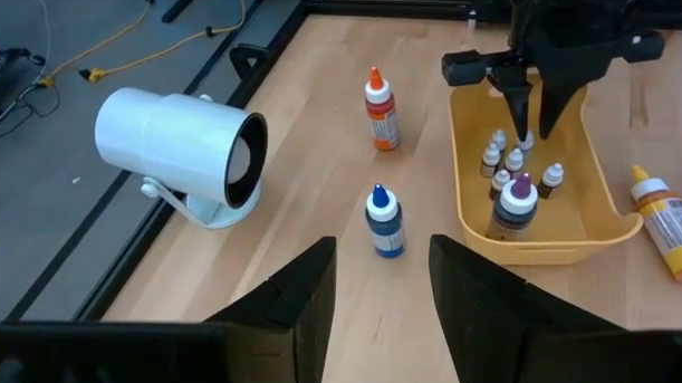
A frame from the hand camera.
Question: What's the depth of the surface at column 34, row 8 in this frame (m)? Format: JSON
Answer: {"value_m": 3.01}

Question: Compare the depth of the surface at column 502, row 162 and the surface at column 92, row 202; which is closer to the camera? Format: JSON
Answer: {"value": "surface at column 502, row 162"}

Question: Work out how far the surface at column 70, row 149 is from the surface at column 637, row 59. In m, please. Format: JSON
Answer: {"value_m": 2.49}

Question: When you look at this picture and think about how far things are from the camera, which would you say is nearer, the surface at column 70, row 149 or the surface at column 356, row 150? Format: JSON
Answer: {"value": "surface at column 356, row 150"}

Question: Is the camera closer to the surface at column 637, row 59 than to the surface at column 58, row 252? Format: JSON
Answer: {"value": true}

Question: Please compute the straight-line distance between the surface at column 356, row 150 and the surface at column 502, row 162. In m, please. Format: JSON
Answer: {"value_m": 0.18}

